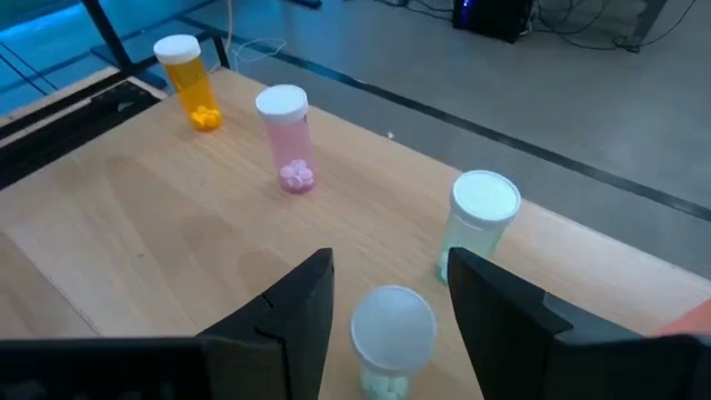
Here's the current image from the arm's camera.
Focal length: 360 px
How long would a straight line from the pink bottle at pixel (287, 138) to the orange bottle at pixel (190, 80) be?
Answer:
9.7 cm
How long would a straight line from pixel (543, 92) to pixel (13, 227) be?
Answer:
225.6 cm
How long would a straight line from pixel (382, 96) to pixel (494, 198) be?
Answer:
196.8 cm
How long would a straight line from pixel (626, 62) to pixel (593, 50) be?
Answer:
20.6 cm
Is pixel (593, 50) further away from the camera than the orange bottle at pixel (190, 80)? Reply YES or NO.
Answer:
YES
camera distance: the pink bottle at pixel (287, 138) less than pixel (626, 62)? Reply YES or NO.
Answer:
YES
